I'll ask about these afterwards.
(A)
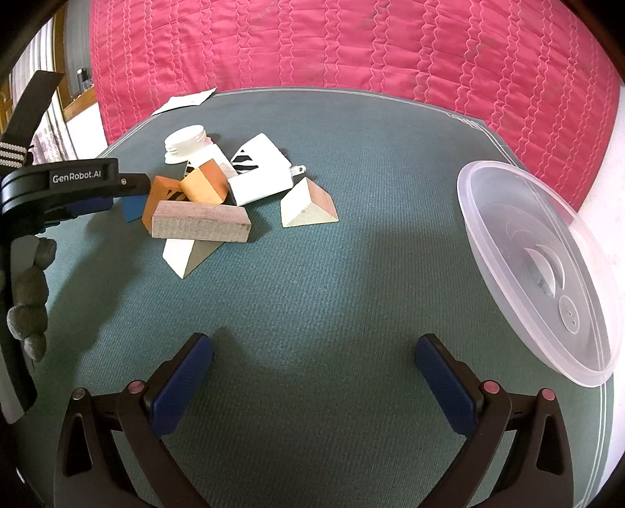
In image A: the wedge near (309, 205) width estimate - 0.036 meters.
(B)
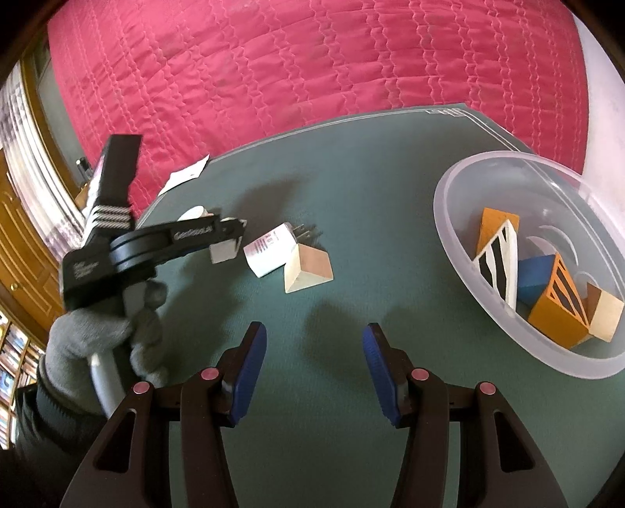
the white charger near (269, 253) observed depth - 0.192 meters.
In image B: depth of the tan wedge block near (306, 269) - 0.174 meters.
